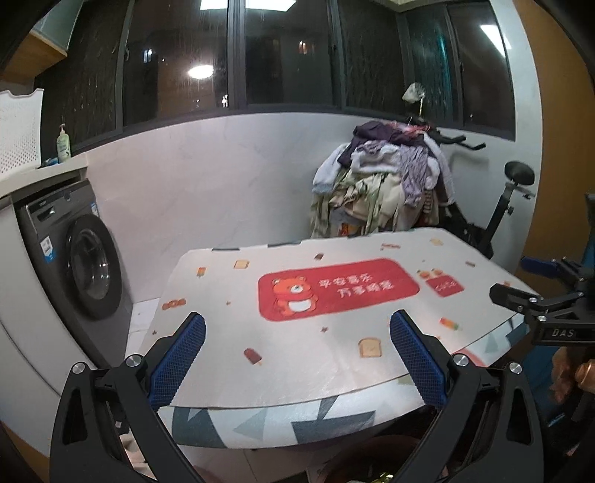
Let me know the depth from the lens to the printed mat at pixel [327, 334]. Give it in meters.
0.395 meters
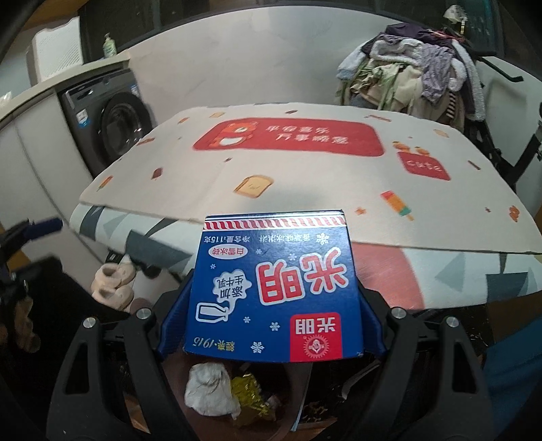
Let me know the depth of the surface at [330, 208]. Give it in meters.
0.230 meters
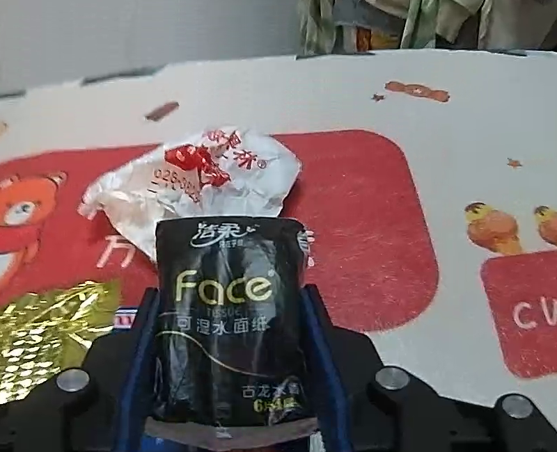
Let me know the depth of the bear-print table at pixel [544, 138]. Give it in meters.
0.300 meters
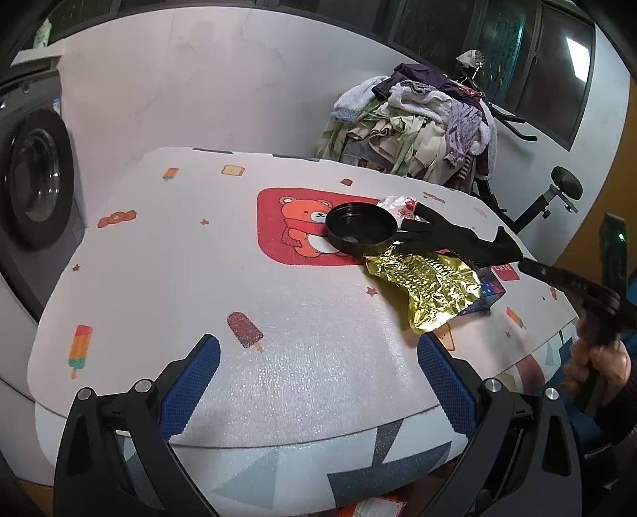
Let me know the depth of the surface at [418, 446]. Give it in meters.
0.152 meters
